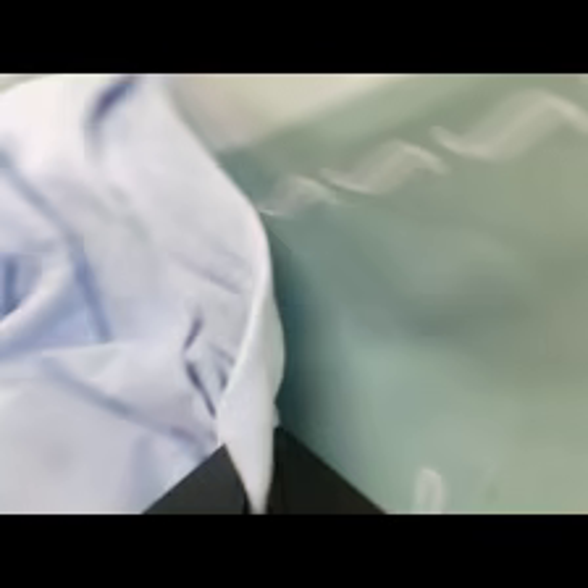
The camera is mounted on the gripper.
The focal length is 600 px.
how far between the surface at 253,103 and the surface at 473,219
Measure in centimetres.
7.6 centimeters.
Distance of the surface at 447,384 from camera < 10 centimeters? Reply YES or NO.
NO.
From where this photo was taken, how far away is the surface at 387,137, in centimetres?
16.1 centimeters.
